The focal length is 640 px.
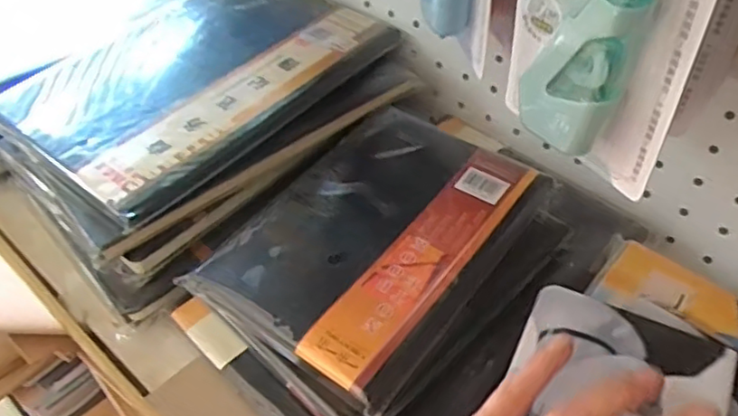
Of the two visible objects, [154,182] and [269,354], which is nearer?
[269,354]

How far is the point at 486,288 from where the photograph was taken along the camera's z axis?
362mm

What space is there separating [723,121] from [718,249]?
9.0cm

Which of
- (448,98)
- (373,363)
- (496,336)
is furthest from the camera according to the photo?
(448,98)

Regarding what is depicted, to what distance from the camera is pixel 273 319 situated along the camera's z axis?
1.102 feet

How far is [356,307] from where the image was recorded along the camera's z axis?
13.38 inches

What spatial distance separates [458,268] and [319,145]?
0.478 feet

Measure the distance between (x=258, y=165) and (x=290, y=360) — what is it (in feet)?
0.50

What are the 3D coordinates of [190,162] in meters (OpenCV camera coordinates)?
(-0.113, -0.029, 0.405)

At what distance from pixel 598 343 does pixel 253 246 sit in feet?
0.64

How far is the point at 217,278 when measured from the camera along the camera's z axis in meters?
0.36

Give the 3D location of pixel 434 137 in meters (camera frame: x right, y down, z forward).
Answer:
(0.045, -0.048, 0.438)

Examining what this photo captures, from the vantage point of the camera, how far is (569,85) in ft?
0.84

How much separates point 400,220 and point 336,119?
4.40 inches

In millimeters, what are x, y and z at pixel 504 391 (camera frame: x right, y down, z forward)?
(61, 82, 291)

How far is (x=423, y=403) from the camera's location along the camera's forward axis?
0.34m

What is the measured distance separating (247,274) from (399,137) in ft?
0.49

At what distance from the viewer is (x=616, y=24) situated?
224 mm

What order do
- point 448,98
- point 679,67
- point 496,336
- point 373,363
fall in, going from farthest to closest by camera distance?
1. point 448,98
2. point 496,336
3. point 373,363
4. point 679,67

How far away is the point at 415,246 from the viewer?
37.1cm

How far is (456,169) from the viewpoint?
0.41 meters

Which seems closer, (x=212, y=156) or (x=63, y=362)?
(x=212, y=156)

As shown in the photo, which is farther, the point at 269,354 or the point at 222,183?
the point at 222,183
